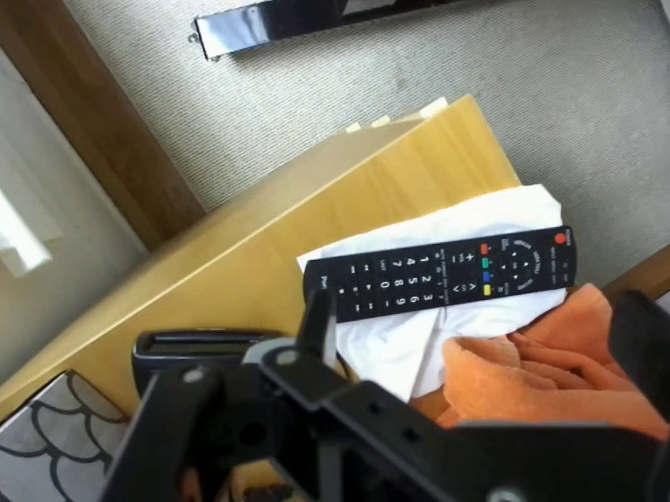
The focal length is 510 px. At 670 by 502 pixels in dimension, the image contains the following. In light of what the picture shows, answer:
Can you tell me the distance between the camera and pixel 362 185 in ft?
1.249

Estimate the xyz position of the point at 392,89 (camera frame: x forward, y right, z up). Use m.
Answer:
(1.137, 0.129, 0.360)

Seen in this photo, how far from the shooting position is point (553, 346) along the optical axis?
0.401 meters

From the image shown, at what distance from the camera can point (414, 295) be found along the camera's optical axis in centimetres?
37.3

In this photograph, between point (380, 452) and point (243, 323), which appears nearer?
point (380, 452)

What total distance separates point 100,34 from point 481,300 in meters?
1.012

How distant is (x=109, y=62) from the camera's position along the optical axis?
42.52 inches

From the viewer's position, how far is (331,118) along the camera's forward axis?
1.134 metres

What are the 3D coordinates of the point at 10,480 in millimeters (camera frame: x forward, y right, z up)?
(281, -168, -120)

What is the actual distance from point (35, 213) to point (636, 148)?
127.3 centimetres

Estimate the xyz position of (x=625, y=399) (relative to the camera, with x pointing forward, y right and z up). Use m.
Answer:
(0.307, 0.182, -0.093)

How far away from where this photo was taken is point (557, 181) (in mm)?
1221

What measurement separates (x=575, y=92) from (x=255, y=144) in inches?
29.85

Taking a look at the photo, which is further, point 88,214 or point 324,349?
point 88,214

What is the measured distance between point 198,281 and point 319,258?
0.093 meters

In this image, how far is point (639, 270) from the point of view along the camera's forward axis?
4.213 ft

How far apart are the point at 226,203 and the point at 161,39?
0.368 meters

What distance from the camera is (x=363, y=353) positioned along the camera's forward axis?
392 mm

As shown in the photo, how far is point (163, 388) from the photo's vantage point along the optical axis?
10.6cm

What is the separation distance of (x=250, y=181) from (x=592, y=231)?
0.852 meters

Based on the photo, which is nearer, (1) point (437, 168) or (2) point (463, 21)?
(1) point (437, 168)

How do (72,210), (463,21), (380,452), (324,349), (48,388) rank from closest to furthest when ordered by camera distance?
(380,452) → (324,349) → (48,388) → (72,210) → (463,21)

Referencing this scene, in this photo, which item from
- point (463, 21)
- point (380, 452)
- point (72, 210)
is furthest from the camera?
point (463, 21)
